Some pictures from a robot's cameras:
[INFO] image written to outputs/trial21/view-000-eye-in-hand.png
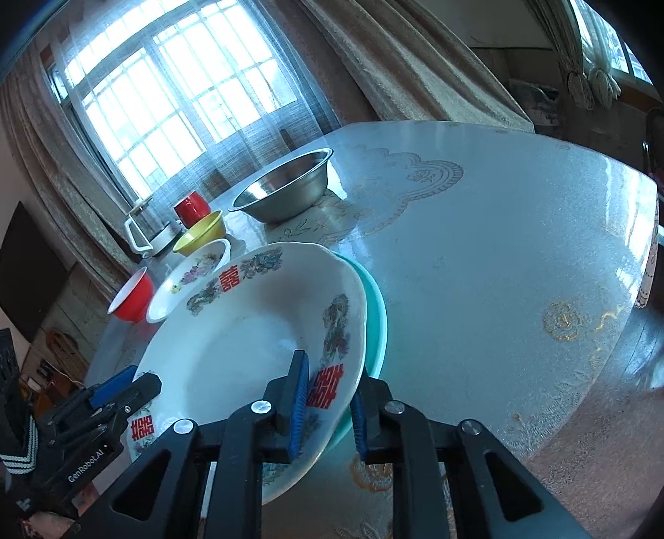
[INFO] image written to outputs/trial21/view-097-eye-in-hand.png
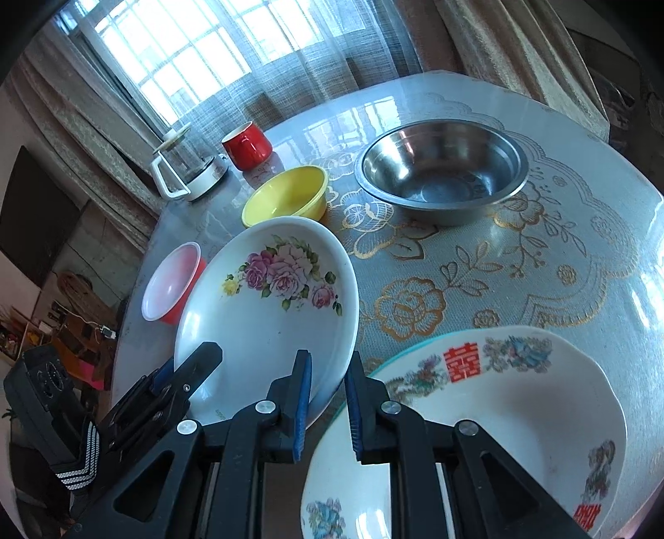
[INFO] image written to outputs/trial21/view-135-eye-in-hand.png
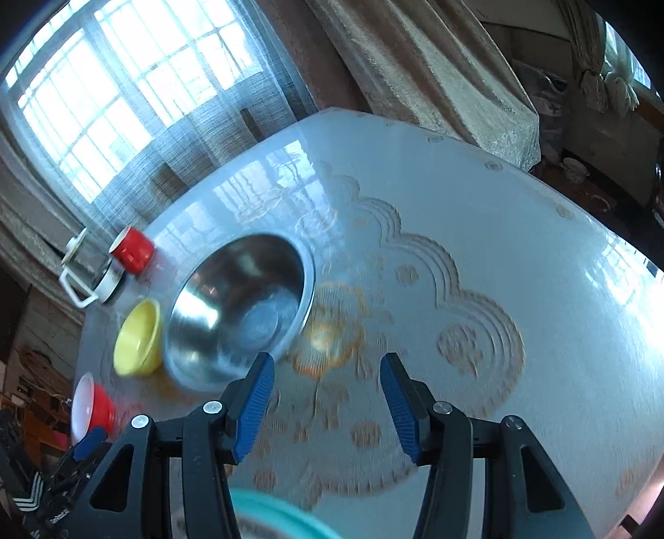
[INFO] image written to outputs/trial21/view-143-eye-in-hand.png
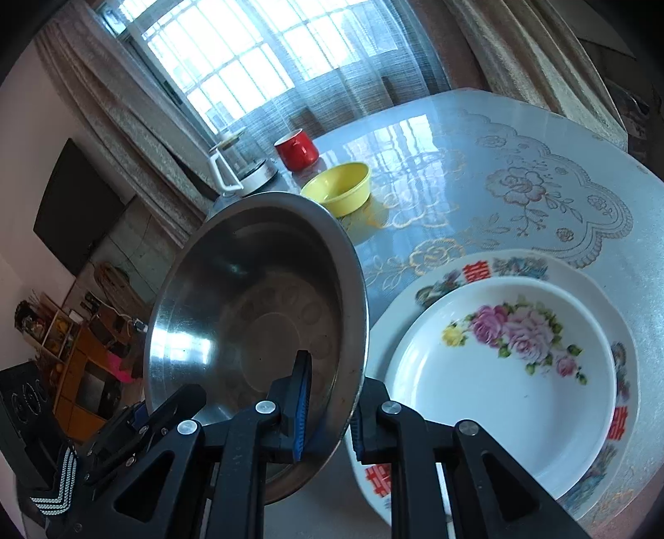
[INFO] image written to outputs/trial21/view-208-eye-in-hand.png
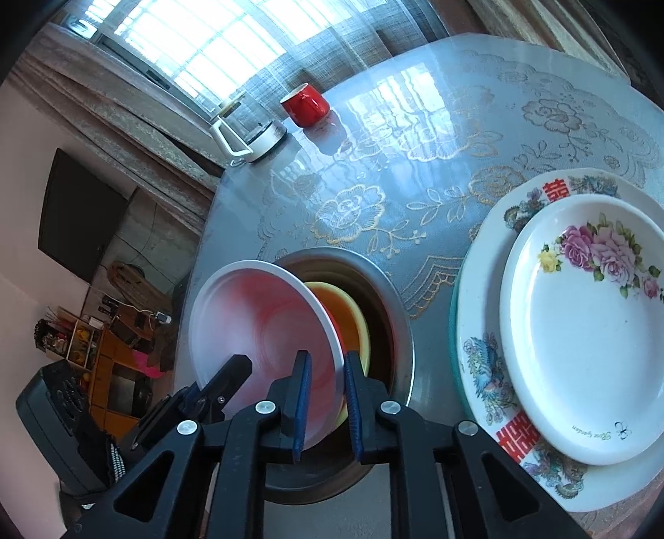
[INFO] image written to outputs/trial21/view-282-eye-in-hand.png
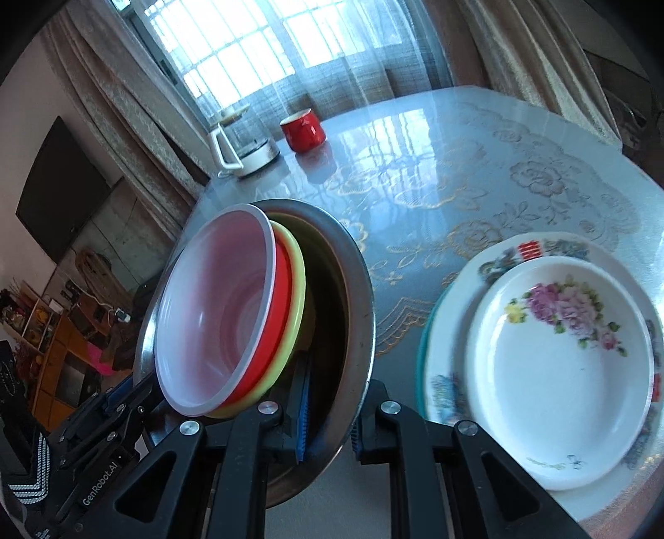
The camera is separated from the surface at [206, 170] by 36.3 in.
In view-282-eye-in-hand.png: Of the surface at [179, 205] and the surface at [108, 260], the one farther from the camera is the surface at [108, 260].
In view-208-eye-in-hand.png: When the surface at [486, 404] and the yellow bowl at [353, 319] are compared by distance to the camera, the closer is the surface at [486, 404].
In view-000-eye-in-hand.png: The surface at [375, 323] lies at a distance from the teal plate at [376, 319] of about 0.1 in.
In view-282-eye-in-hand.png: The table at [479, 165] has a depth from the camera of 12.0 in.
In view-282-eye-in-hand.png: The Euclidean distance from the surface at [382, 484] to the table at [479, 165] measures 15.3 in.
